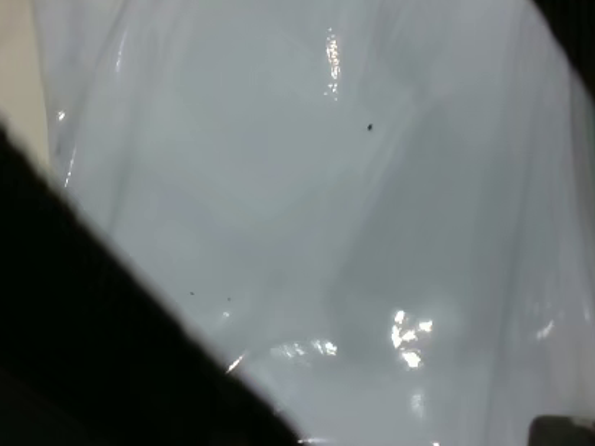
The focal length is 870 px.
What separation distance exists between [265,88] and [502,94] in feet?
0.23

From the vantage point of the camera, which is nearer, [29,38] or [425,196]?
[425,196]

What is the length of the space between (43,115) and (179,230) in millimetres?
77

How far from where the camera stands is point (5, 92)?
0.32 m

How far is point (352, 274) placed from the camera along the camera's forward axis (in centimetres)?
23.7

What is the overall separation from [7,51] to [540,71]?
0.20 metres

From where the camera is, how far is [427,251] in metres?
0.23

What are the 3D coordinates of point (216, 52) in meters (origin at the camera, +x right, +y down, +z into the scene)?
(-0.025, -0.053, 0.272)

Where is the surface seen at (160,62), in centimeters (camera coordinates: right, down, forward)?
(-4.4, -5.2, 28.3)

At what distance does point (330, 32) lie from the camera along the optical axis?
0.826 ft

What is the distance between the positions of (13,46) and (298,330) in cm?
16.1

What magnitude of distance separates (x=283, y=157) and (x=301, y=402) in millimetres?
70

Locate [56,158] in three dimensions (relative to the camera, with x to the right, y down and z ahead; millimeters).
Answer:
(-83, -22, 302)

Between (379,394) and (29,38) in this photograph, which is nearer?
(379,394)

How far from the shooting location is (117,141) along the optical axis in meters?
0.29

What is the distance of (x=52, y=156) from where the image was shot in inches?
11.95

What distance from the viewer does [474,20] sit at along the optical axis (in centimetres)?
22.9

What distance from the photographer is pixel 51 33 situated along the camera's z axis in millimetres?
311

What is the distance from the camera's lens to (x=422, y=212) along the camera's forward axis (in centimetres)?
22.9
